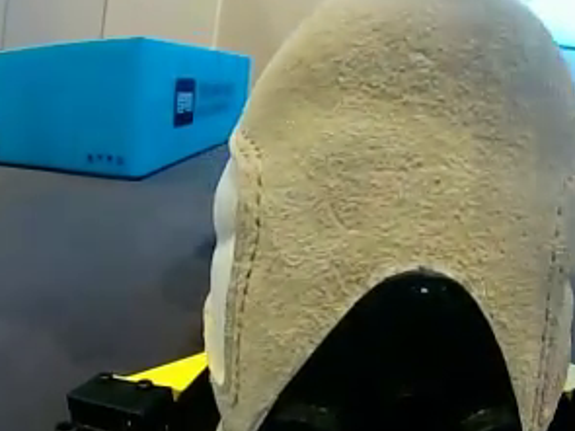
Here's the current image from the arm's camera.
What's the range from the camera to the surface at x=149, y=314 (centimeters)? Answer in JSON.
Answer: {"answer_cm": 18.1}
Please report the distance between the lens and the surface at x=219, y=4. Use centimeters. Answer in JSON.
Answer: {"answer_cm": 257.0}
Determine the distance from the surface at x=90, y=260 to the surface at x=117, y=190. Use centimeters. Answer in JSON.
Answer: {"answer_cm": 15.1}
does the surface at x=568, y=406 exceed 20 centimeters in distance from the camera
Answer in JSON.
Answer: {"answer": false}
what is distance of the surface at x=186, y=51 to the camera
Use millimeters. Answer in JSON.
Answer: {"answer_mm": 448}
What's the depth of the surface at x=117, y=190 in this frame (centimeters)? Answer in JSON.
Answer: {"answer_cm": 36.5}
